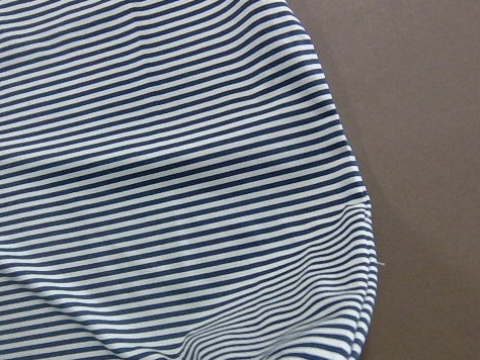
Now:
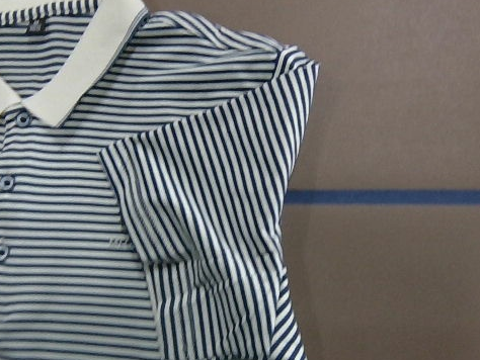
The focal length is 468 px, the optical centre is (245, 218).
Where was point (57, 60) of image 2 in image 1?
out of view
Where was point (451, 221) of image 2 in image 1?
out of view
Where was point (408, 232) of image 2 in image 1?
out of view
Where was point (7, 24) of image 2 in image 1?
out of view
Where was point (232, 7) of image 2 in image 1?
out of view
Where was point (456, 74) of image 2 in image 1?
out of view
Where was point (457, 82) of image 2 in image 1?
out of view
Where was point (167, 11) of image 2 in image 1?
out of view
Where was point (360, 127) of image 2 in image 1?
out of view
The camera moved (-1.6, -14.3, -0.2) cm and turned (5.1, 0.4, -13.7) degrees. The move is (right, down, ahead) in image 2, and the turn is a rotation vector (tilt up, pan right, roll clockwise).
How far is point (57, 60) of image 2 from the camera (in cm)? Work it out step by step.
In image 1: out of view, so can't triangulate
Estimated depth ~ 35.6 cm
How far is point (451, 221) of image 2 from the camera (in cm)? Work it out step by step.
In image 1: out of view, so can't triangulate
Estimated depth ~ 29.4 cm
